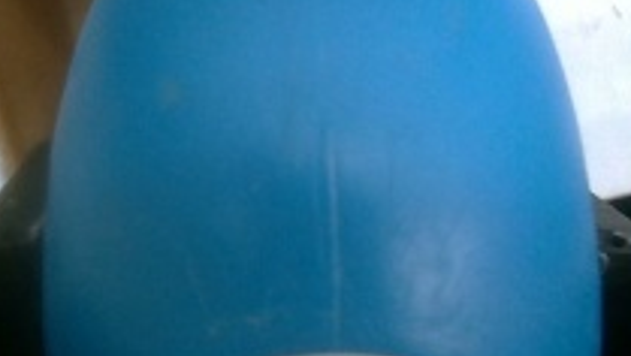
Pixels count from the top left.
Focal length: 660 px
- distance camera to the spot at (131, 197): 6cm
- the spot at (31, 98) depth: 30cm
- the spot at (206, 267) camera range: 6cm
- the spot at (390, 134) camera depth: 6cm
